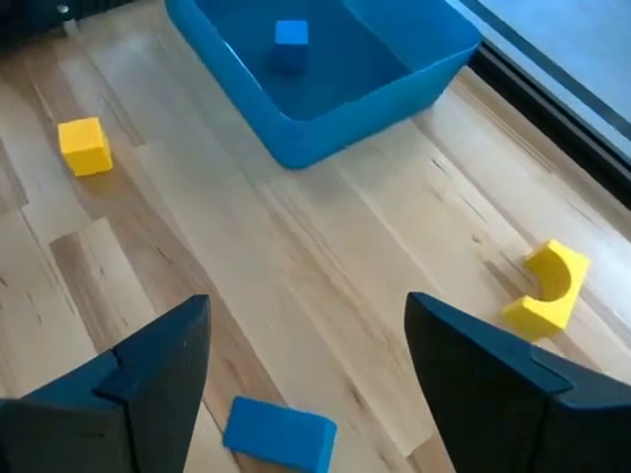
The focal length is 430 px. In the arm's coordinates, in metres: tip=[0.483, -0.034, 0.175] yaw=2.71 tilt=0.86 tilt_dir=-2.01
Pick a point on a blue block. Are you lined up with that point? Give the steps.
Blue block: at (283, 435)
Spot straight below the gripper: (287, 404)
Error right in the image: about -0.003 m
Error up in the image: about -0.019 m
Image right, in the arm's axes = (cos(yaw), sin(yaw)) = (cos(2.71), sin(2.71)) = (-0.908, 0.418)
Image up, in the arm's axes = (-sin(yaw), cos(yaw)) = (-0.418, -0.908)
Move = error right * image right + error up * image up = -0.003 * (-0.908, 0.418) + (-0.019) * (-0.418, -0.908) = (0.011, 0.016) m
Goal = tip + move = (0.483, -0.034) + (0.011, 0.016) = (0.494, -0.018) m
Distance to move = sqrt(0.011^2 + 0.016^2) = 0.019 m
Lined up (within 0.02 m)? 0.019 < 0.02, so yes
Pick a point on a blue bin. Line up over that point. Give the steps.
Blue bin: at (393, 46)
Spot straight below the gripper: (287, 404)
Error right in the image: about 0.106 m
Error up in the image: about 0.321 m
Image right, in the arm's axes = (cos(yaw), sin(yaw)) = (cos(2.71), sin(2.71)) = (-0.908, 0.418)
Image up, in the arm's axes = (-sin(yaw), cos(yaw)) = (-0.418, -0.908)
Move = error right * image right + error up * image up = 0.106 * (-0.908, 0.418) + 0.321 * (-0.418, -0.908) = (-0.230, -0.247) m
Goal = tip + move = (0.483, -0.034) + (-0.230, -0.247) = (0.253, -0.281) m
Distance to move = sqrt((-0.230)^2 + (-0.247)^2) = 0.338 m
Lined up to begin with (within 0.02 m)? 0.338 >= 0.02, so no
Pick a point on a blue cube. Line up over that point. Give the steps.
Blue cube: at (292, 28)
Spot straight below the gripper: (287, 404)
Error right in the image: about 0.007 m
Error up in the image: about 0.305 m
Image right, in the arm's axes = (cos(yaw), sin(yaw)) = (cos(2.71), sin(2.71)) = (-0.908, 0.418)
Image up, in the arm's axes = (-sin(yaw), cos(yaw)) = (-0.418, -0.908)
Move = error right * image right + error up * image up = 0.007 * (-0.908, 0.418) + 0.305 * (-0.418, -0.908) = (-0.134, -0.274) m
Goal = tip + move = (0.483, -0.034) + (-0.134, -0.274) = (0.349, -0.308) m
Distance to move = sqrt((-0.134)^2 + (-0.274)^2) = 0.305 m
Lined up to begin with (within 0.02 m)? 0.305 >= 0.02, so no
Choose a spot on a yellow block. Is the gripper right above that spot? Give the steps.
Yellow block: at (84, 143)
Spot straight below the gripper: (287, 404)
Error right in the image: about -0.148 m
Error up in the image: about 0.174 m
Image right, in the arm's axes = (cos(yaw), sin(yaw)) = (cos(2.71), sin(2.71)) = (-0.908, 0.418)
Image up, in the arm's axes = (-sin(yaw), cos(yaw)) = (-0.418, -0.908)
Move = error right * image right + error up * image up = -0.148 * (-0.908, 0.418) + 0.174 * (-0.418, -0.908) = (0.062, -0.220) m
Goal = tip + move = (0.483, -0.034) + (0.062, -0.220) = (0.545, -0.254) m
Distance to move = sqrt(0.062^2 + (-0.220)^2) = 0.229 m
Lined up (within 0.02 m)? 0.229 >= 0.02, so no
